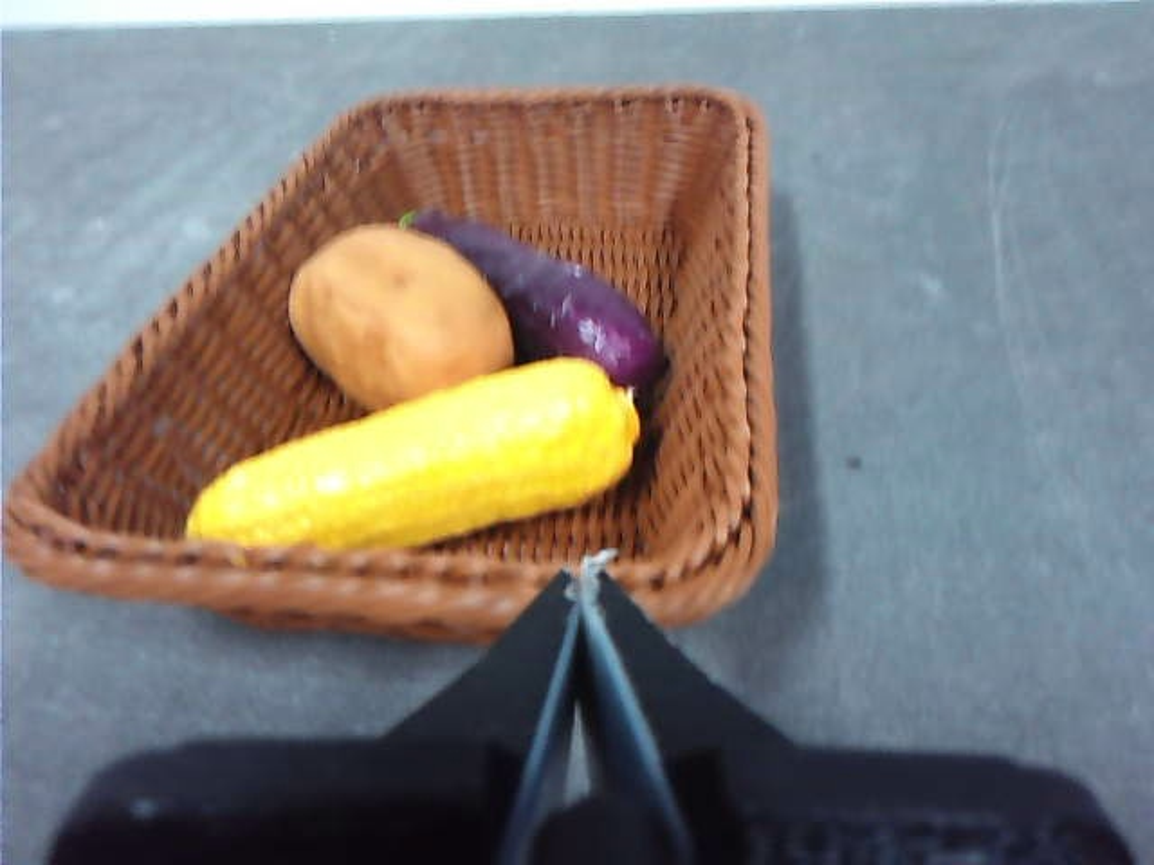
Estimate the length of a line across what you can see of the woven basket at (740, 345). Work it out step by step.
Physical size: about 19.3 cm
Opposite edges: (105, 373), (771, 360)
Size in pixels = sqrt((771 - 105)^2 + (373 - 360)^2) = 666 px
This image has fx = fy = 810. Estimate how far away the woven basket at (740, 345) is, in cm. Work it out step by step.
Depth = focal length * physical size / size in pixels = 810 * 19.3 / 666 = 23.5 cm
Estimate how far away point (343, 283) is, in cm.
25.8
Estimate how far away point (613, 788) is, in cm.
9.8
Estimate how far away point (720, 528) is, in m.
0.180
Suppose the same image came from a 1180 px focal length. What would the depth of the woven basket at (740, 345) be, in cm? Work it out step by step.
Depth = focal length * physical size / size in pixels = 1180 * 19.3 / 666 = 34.2 cm
